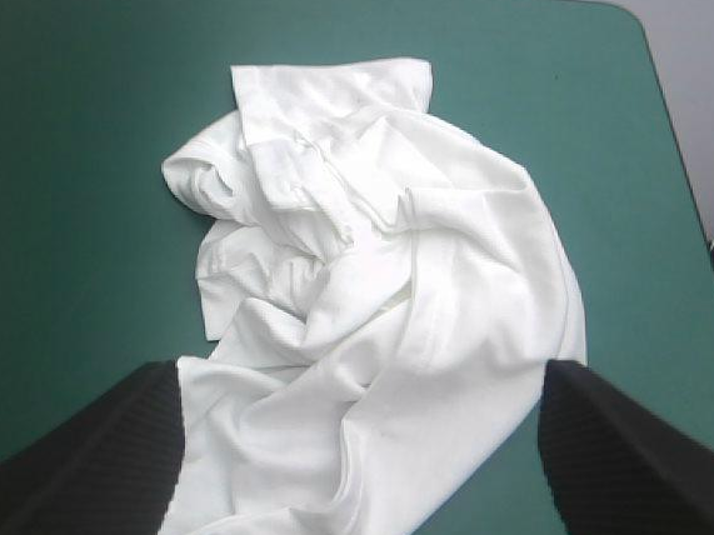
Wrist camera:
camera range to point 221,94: 47.8 centimetres.
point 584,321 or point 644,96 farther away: Point 644,96.
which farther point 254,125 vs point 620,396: Point 254,125.
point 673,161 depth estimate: 49.5 centimetres.
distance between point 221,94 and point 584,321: 31.5 centimetres.
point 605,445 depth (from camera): 9.6 centimetres.
